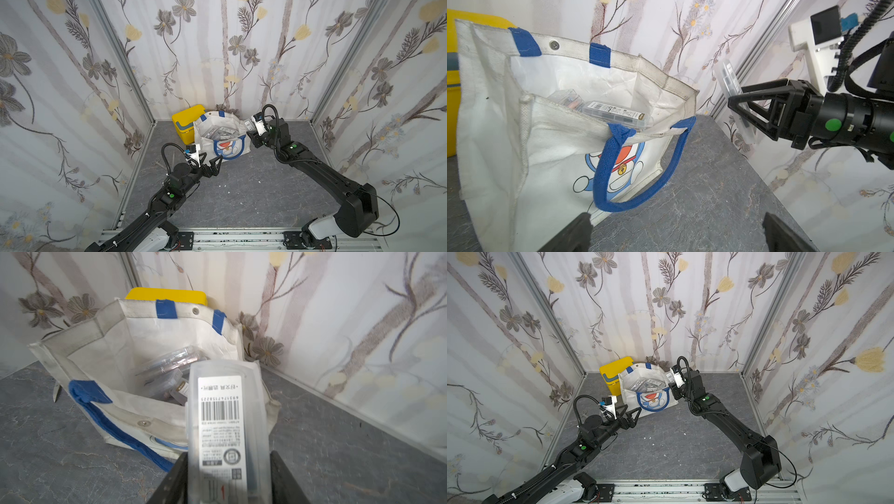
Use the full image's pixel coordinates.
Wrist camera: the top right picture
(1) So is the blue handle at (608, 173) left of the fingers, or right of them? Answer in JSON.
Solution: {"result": "left"}
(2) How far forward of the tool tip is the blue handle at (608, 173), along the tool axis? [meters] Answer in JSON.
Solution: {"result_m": 0.079}
